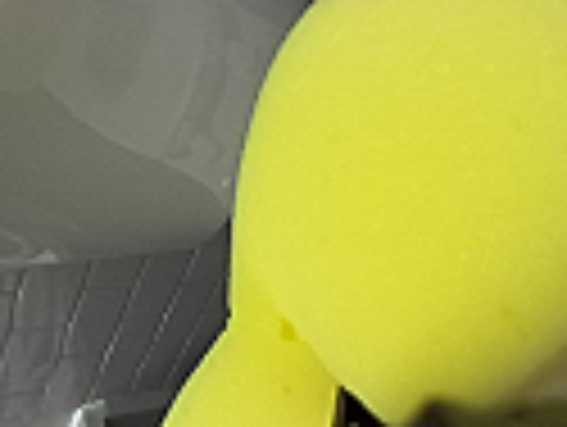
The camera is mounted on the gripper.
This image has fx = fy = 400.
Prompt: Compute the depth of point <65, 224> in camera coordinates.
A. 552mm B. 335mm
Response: B.

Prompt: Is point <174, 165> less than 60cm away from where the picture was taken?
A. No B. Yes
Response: B.

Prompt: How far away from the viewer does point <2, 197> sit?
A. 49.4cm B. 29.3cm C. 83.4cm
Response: B.

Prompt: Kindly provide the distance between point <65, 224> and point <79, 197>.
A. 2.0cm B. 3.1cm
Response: B.

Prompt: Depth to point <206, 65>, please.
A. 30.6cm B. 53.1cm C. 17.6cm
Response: A.

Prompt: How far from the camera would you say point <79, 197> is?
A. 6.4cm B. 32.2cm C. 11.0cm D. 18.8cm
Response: B.

